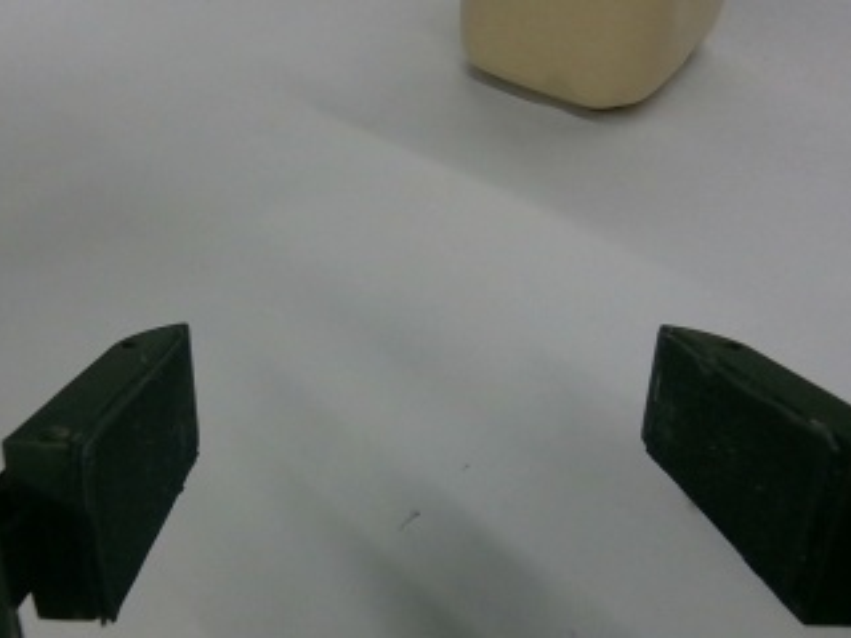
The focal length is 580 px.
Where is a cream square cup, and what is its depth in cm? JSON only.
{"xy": [591, 51], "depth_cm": 19.7}
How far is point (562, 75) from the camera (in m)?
0.210
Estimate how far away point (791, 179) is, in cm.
19.0
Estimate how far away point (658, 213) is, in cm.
18.8
